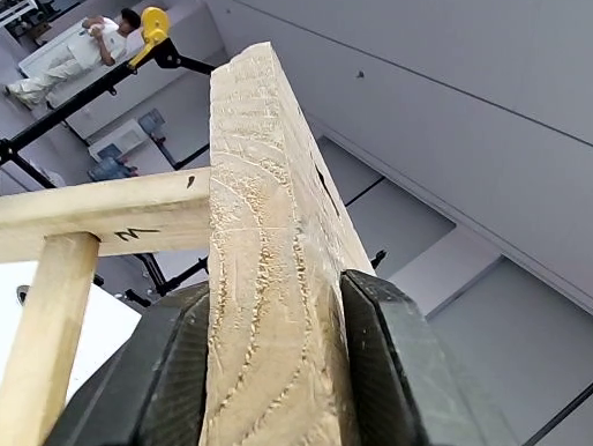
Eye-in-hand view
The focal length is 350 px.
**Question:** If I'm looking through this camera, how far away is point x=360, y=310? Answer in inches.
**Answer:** 2.9 in

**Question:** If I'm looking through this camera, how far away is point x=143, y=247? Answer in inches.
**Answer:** 6.4 in

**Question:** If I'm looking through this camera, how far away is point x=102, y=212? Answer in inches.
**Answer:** 6.0 in

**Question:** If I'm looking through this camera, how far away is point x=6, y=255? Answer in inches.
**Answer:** 6.7 in

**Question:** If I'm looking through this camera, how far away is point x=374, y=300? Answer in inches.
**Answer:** 2.8 in

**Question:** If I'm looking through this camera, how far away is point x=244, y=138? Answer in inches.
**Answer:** 4.5 in

